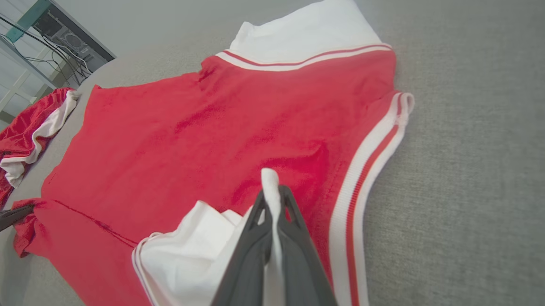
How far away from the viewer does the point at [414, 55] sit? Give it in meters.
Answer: around 0.178 meters
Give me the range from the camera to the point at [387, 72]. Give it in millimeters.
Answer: around 159 millimeters
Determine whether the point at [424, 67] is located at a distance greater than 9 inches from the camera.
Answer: no
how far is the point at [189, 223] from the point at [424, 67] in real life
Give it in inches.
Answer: around 7.6 inches
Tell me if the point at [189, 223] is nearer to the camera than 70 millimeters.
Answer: no
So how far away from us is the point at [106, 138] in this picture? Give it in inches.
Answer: around 11.2 inches
